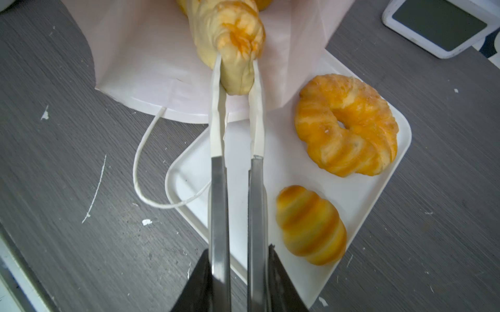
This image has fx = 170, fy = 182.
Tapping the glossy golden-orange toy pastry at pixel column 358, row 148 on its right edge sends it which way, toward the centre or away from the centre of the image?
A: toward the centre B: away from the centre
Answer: A
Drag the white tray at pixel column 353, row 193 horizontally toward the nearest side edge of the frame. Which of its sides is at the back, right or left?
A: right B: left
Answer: B
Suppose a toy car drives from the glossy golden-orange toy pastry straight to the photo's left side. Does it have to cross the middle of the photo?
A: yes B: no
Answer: A
